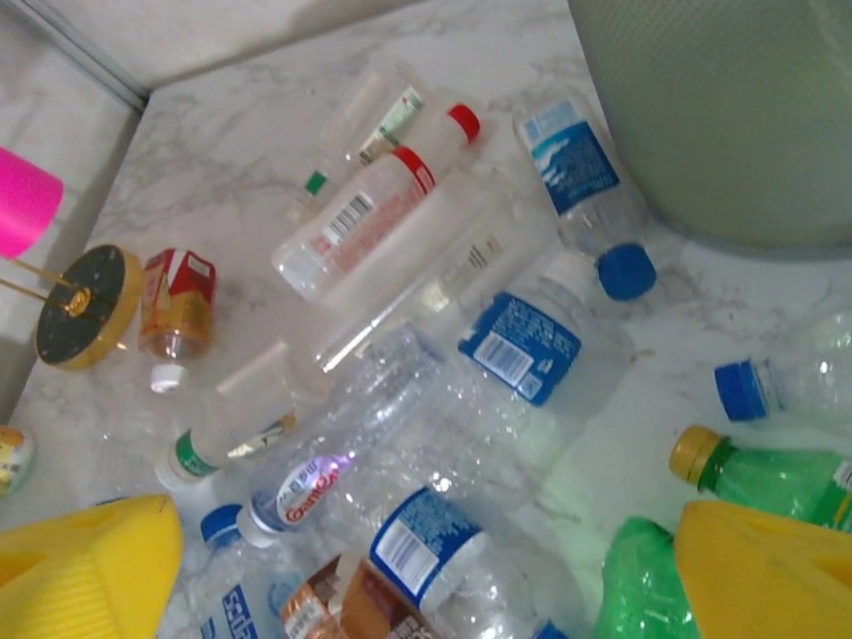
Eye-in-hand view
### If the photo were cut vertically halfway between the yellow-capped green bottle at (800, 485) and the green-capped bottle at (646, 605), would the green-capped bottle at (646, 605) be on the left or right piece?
left

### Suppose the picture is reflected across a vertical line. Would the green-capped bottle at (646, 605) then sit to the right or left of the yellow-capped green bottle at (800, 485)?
right

